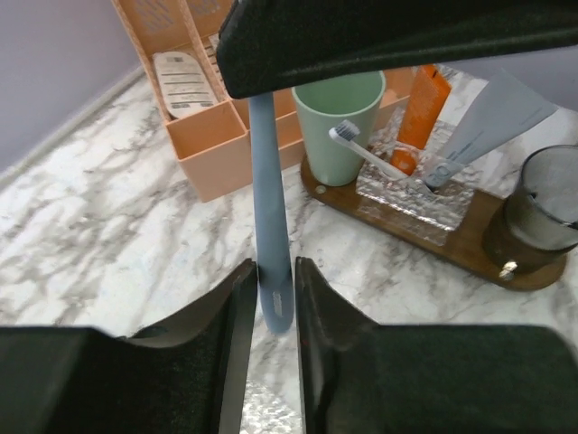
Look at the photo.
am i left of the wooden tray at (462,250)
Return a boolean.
True
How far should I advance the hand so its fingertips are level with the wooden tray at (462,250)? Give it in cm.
The wooden tray at (462,250): 13.2 cm.
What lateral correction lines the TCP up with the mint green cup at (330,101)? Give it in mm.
It's 51 mm to the right.
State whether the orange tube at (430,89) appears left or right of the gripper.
I'm going with right.
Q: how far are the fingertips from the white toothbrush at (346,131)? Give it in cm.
The fingertips are 15.4 cm from the white toothbrush at (346,131).
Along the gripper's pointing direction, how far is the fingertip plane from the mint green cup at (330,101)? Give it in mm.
About 267 mm.
